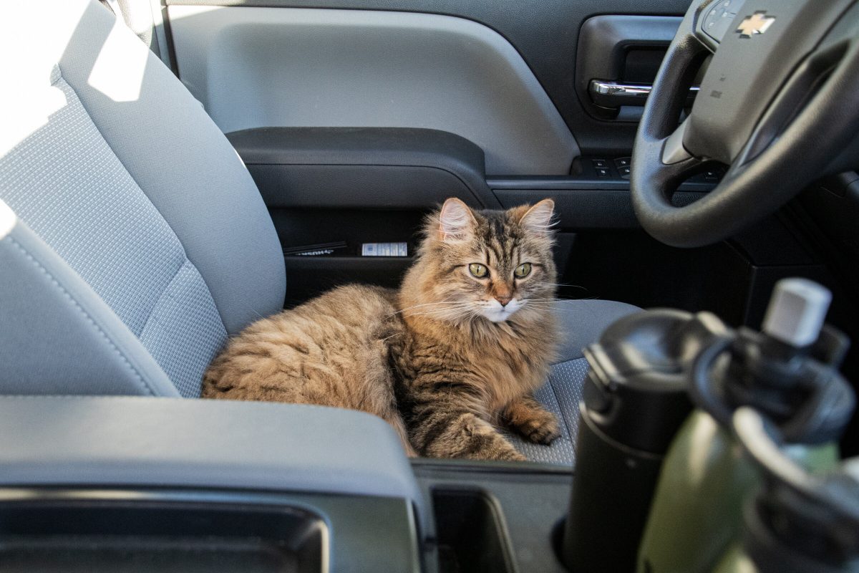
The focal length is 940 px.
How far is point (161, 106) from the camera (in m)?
0.947
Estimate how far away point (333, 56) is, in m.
1.263
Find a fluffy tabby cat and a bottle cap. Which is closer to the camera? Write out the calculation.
Fluffy tabby cat: at (421, 340), depth ≈ 114.4 cm
Bottle cap: at (797, 311), depth ≈ 53.4 cm
Comparison: 53.4 < 114.4
Closer to the camera: bottle cap
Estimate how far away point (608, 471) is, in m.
0.619
